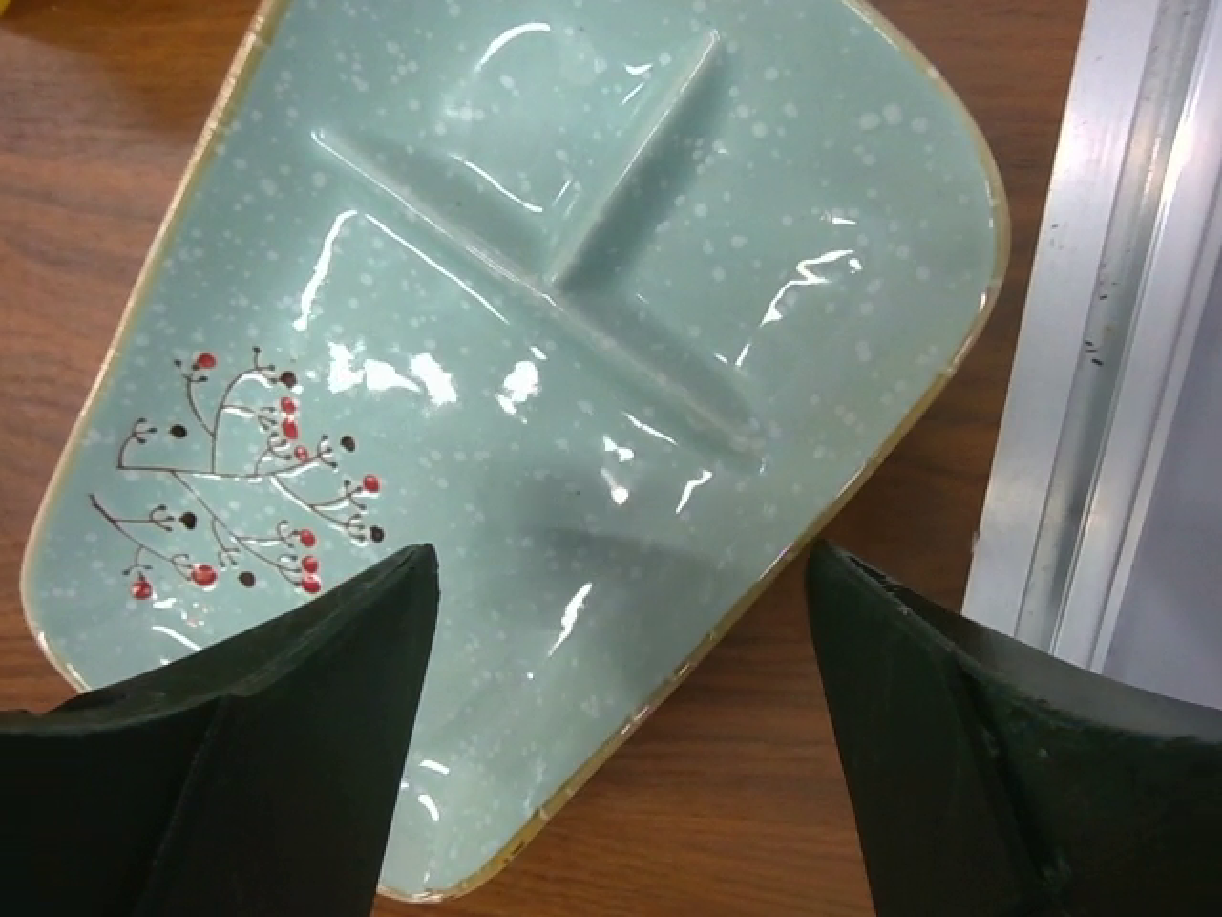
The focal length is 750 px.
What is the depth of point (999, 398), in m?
0.16
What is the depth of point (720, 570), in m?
0.15
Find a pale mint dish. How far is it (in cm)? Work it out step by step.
Position in the image: (575, 295)
Edges: (193, 160), (788, 558)
Span in pixels = sqrt((788 - 193)**2 + (558 - 160)**2) = 716 px
Physical span ~ 13.6 cm
Depth = focal length * physical span / span in pixels = 750 * 13.6 / 716 = 14.2 cm
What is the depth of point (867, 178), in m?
0.13
